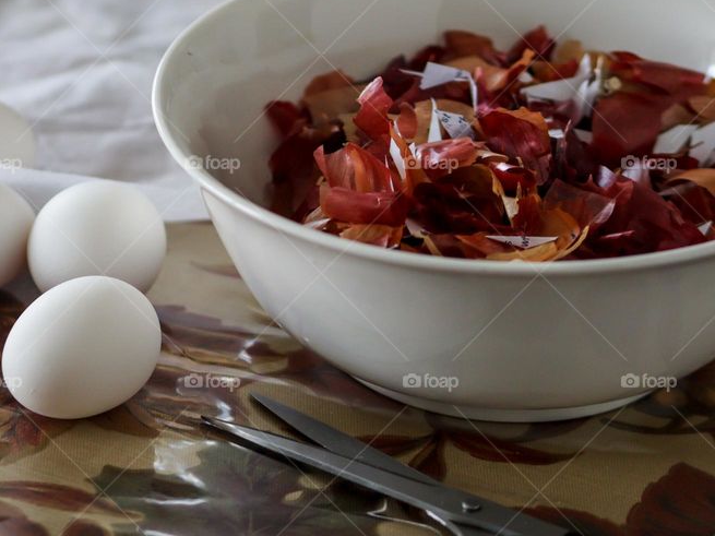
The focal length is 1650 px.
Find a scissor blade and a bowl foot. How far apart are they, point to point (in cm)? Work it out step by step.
Scissor blade: pixel (341, 440), depth ≈ 51.9 cm
Bowl foot: pixel (503, 412), depth ≈ 52.8 cm
Difference across the image ≈ 5.4 cm
Depth difference = 52.8 - 51.9 = 0.9 cm
Distance = √(difference across the image² + depth difference²) = √(5.4² + 0.9²) = 5.5 cm
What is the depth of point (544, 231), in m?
0.52
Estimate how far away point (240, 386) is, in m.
0.56
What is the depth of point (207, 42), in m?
0.59
